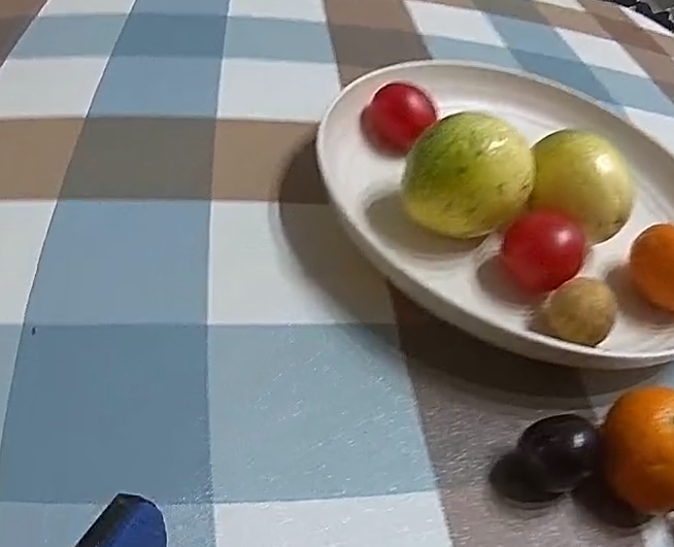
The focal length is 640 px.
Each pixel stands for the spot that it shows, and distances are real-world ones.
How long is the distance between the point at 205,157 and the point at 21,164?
8.4cm

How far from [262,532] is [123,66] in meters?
0.260

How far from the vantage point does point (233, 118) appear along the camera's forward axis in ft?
0.973

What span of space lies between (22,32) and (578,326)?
0.352 meters

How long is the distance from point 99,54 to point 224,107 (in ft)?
0.307

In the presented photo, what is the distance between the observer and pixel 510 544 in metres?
0.167

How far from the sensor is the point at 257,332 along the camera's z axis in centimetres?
20.9

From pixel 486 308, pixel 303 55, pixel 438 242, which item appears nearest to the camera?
pixel 486 308

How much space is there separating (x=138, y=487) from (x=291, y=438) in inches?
1.88

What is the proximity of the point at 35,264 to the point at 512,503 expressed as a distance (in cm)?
18.3

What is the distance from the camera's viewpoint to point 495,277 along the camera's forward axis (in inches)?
9.47

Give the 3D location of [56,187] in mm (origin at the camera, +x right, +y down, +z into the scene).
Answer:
(-117, -36, 244)

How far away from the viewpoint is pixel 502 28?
448 mm

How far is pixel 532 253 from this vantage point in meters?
0.221

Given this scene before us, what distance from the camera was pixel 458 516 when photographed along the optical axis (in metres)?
0.172

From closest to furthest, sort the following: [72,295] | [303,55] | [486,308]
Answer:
[72,295], [486,308], [303,55]

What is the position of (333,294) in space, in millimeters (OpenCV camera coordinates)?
(-1, 7, 226)

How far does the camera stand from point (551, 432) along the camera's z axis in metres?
0.171

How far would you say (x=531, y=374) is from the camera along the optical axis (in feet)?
0.701

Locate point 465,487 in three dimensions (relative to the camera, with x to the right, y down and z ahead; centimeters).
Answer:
(3.7, 6.4, 17.9)

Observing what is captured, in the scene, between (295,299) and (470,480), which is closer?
(470,480)

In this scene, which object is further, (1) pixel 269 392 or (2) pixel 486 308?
(2) pixel 486 308
